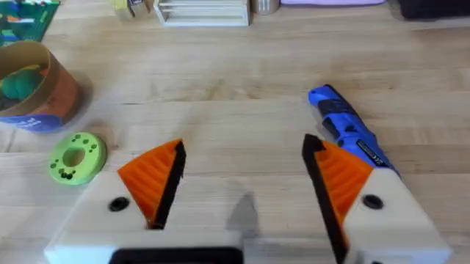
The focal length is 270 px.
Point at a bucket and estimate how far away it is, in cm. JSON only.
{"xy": [40, 114], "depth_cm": 43.2}
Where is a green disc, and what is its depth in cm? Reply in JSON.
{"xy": [77, 160], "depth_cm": 45.8}
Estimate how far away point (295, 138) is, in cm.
44.4
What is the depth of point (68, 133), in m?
0.49
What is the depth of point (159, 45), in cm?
55.9
